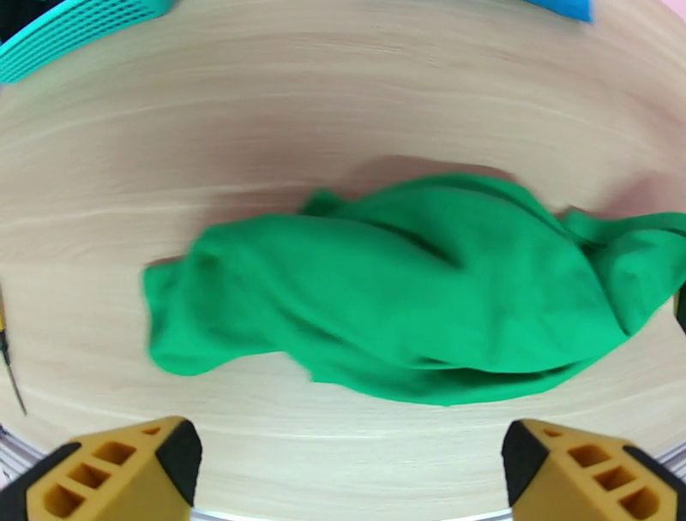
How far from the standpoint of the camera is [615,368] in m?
0.262

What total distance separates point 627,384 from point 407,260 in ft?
0.943

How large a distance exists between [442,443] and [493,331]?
121 millimetres

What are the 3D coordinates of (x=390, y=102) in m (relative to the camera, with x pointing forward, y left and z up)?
(0.251, -0.033, 0.126)

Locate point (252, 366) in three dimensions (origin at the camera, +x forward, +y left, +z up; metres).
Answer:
(0.256, 0.071, -0.073)

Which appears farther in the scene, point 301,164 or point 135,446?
point 301,164

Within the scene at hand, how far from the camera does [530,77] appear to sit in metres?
0.252

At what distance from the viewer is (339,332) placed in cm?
21.5

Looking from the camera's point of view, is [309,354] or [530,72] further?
[530,72]

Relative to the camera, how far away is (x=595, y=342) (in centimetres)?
20.3

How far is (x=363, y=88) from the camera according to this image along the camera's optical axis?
25.0cm

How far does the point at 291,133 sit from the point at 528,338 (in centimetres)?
21.7

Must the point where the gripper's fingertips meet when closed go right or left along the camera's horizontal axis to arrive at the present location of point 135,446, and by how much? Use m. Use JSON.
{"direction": "left", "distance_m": 0.055}

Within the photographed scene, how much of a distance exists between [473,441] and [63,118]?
492 mm

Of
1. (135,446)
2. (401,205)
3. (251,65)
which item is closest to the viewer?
(135,446)

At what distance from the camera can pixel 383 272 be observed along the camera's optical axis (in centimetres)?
20.2

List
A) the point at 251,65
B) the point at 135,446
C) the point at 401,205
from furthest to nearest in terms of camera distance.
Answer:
the point at 251,65, the point at 401,205, the point at 135,446

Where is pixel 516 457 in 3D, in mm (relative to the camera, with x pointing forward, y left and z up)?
(82, -47, -53)

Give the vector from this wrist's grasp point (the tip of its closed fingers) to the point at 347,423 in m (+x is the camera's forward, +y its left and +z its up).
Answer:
(0.168, 0.002, -0.071)

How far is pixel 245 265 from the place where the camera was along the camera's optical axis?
0.210 metres

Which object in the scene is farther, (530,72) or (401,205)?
(530,72)

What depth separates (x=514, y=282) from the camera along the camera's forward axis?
0.655ft

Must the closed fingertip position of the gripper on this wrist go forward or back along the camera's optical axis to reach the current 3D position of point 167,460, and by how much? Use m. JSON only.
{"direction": "back", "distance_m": 0.018}

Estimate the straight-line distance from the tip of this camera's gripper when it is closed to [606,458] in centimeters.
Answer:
6.8

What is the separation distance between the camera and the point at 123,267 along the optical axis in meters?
0.252

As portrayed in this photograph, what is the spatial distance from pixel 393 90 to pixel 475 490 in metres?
0.348

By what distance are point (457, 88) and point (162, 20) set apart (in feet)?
0.932
